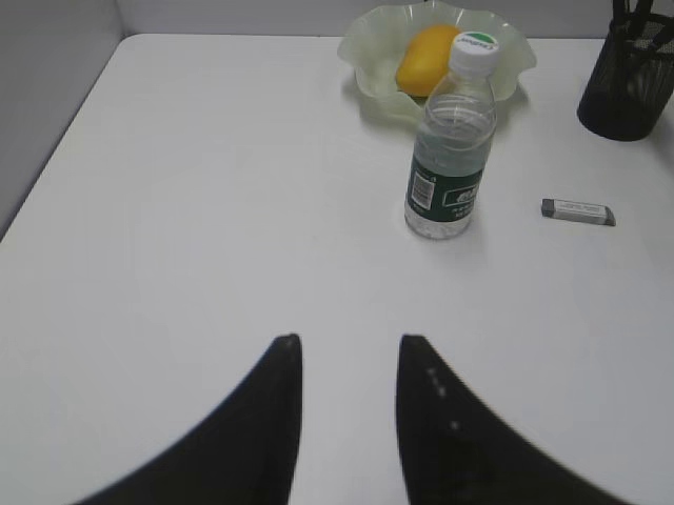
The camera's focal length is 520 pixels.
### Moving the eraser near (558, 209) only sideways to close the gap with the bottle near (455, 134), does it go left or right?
left

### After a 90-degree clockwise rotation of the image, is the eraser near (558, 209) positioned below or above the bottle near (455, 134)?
below

